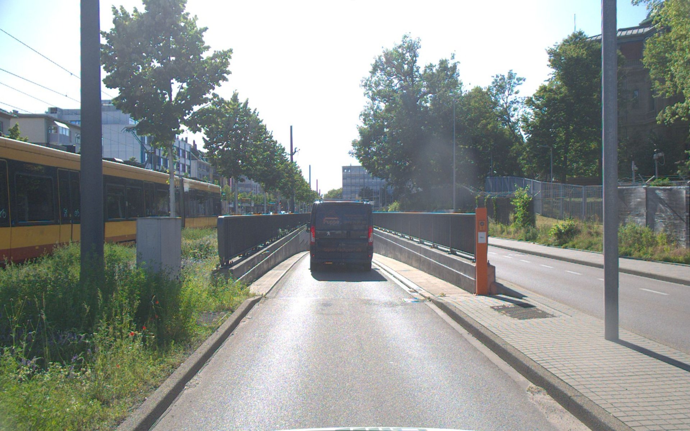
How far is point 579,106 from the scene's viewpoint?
49.8 metres

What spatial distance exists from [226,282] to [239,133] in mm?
14601

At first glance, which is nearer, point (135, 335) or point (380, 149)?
point (135, 335)

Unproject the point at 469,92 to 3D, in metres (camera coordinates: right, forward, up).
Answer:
(13.78, 67.43, 13.26)

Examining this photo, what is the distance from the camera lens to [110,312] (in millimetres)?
6273

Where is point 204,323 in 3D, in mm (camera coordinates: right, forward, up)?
(-1861, 7372, -1348)

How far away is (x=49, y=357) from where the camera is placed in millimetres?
5461

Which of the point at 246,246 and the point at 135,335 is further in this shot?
the point at 246,246

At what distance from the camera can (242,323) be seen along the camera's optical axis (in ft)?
28.0

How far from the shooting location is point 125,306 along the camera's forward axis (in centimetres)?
640

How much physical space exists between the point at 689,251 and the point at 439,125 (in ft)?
163

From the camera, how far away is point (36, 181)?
51.8 ft

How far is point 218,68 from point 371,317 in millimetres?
7187

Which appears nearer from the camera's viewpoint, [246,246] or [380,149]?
[246,246]

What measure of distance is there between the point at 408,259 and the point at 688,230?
9387mm

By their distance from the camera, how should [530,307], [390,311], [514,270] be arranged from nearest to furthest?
[530,307] < [390,311] < [514,270]

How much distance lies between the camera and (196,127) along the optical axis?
1326 centimetres

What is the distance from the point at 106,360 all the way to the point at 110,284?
211 cm

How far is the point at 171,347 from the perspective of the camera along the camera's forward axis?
636 cm

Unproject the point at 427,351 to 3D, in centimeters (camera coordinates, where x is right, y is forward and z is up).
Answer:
(90, 681, -156)

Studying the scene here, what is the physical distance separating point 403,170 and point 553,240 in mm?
45046

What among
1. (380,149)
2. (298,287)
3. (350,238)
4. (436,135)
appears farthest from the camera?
(380,149)

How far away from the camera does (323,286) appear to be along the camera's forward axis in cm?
1397
